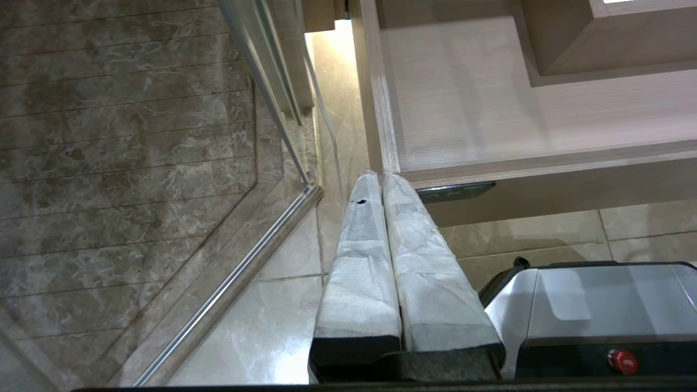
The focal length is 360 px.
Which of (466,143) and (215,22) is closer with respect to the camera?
(466,143)

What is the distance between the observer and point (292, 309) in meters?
0.67

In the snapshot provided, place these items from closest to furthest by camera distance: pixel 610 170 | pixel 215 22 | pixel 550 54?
1. pixel 610 170
2. pixel 550 54
3. pixel 215 22

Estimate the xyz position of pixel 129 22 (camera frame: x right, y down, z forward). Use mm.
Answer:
(-508, -417, 823)

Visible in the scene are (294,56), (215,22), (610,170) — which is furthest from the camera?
(215,22)

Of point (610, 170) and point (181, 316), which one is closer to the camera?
point (610, 170)

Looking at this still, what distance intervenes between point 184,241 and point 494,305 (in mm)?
557

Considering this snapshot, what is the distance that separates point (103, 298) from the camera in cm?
65.5

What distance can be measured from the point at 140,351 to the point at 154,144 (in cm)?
40.6

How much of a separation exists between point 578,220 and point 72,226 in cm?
100.2

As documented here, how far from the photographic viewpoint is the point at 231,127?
2.480ft

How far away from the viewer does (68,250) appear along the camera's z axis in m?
0.68

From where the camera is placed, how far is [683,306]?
43.8 cm

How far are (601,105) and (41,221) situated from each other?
1.00 meters

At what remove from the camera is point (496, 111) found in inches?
19.49

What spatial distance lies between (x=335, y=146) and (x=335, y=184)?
0.08 metres

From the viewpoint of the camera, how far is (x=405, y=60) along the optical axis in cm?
51.3

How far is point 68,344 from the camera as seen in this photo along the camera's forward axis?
0.64 m

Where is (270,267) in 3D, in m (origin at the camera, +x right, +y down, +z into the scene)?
(-0.149, 0.130, 0.688)

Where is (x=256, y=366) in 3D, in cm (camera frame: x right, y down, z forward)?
(-16.6, 30.4, 64.2)

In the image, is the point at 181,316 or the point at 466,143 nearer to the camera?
the point at 466,143

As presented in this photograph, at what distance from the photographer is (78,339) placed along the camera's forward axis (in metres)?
0.64

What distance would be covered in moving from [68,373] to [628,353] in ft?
2.85
